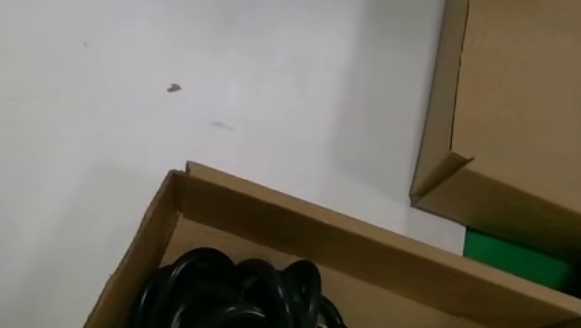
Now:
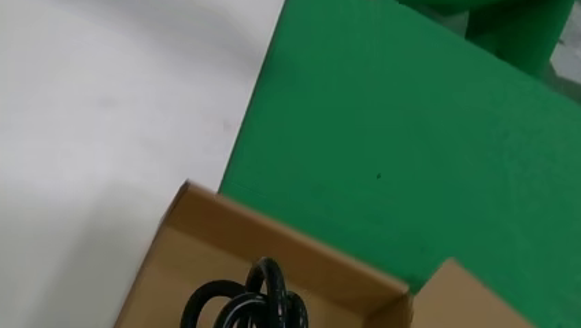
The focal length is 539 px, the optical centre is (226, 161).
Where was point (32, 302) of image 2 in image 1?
out of view
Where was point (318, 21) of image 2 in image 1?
out of view
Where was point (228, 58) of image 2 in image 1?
out of view
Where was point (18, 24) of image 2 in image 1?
out of view
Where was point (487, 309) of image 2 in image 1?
out of view
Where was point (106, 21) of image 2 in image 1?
out of view
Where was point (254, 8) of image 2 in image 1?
out of view
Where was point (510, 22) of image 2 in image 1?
out of view
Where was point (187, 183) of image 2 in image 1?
out of view
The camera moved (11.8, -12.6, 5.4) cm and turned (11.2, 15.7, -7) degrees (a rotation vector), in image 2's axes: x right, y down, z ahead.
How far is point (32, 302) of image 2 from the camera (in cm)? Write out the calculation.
In image 1: out of view, so can't triangulate
Depth by eye ≈ 32.6 cm
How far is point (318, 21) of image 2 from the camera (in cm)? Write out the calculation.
In image 1: out of view, so can't triangulate
Depth by eye ≈ 60.9 cm
